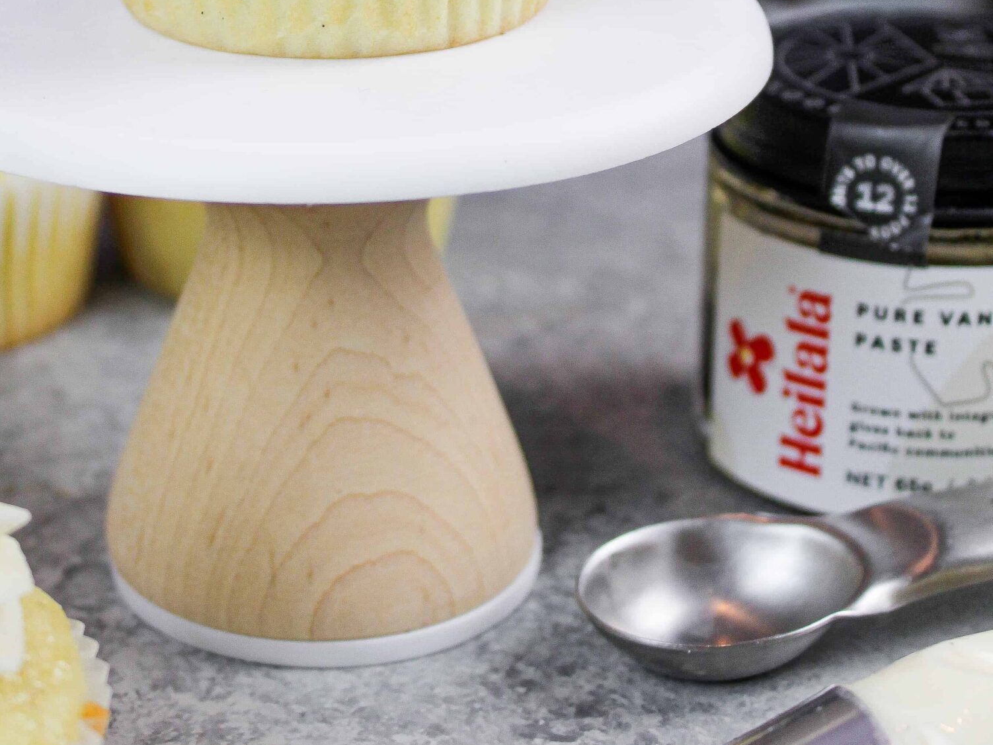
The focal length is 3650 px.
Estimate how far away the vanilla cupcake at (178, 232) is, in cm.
50.2
